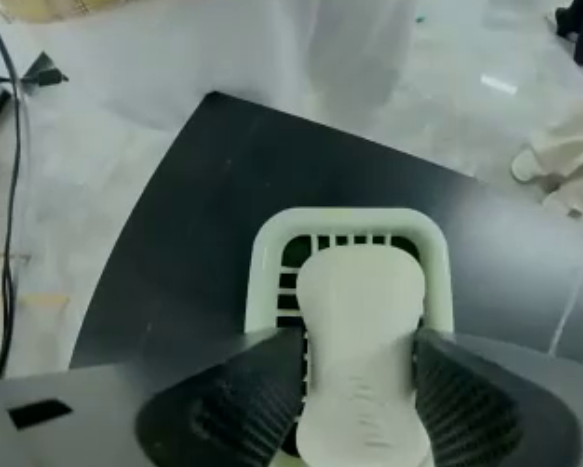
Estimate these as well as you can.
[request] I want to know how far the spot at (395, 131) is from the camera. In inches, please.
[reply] 37.6 in
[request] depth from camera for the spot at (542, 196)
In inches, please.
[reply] 30.1 in
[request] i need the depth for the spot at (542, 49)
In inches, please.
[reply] 33.7 in
